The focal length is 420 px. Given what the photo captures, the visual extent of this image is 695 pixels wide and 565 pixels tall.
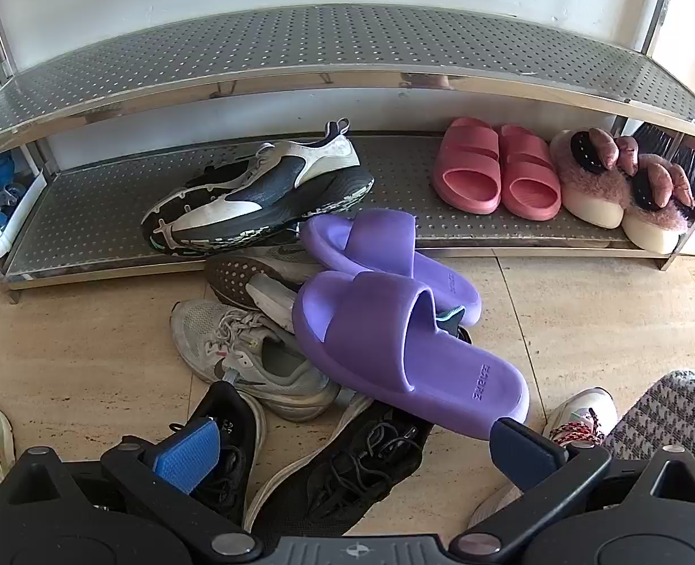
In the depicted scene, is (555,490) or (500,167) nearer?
(555,490)

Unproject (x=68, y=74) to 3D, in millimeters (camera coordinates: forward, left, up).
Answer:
(446, 397, 306)

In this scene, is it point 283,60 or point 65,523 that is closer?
point 65,523

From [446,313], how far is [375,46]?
1.035ft

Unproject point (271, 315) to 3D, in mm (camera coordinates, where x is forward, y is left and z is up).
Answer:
(430, 79, -33)

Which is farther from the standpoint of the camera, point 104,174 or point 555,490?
point 104,174

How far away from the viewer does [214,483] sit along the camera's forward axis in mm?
339

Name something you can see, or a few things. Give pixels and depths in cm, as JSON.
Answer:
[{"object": "metal shoe rack", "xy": [71, 92], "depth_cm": 39.5}, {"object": "grey sneaker", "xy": [252, 358], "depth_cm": 44.1}]

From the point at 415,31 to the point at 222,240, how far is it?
0.353 meters

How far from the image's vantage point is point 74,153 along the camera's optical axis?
0.708 meters

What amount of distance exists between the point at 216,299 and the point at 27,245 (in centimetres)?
40.2

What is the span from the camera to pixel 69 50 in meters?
0.530

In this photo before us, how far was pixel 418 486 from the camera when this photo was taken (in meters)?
0.423

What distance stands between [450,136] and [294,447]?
552 mm

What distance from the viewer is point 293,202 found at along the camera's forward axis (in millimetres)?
487

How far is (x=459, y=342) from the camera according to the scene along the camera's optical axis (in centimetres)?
39.6

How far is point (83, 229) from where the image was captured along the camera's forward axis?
611 mm

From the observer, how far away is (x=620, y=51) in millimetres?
549
